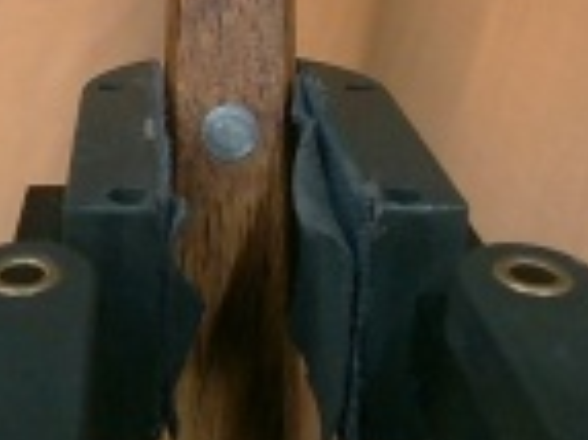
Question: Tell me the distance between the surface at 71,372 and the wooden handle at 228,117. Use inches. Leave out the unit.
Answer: 1.9

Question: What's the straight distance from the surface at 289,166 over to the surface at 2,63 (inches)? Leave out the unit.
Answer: 2.5

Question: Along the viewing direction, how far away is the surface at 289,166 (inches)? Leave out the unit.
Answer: 4.1

